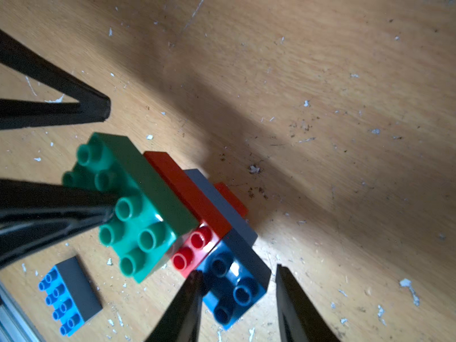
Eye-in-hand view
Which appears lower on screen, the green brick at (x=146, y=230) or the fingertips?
the fingertips
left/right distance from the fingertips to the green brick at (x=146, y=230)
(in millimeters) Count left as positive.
37
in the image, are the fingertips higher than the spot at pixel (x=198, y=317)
yes
